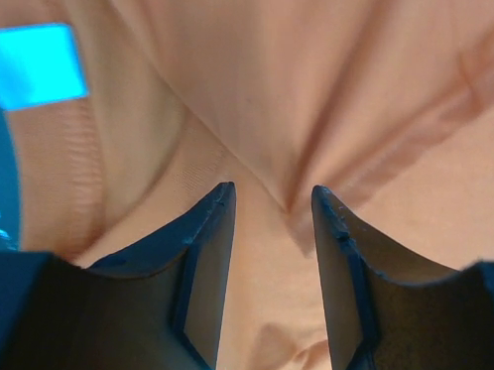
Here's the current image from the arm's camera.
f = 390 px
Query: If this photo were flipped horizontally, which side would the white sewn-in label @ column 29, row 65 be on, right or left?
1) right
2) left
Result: 1
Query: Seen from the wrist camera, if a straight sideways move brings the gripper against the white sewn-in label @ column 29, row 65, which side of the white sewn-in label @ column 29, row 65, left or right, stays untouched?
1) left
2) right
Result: 1
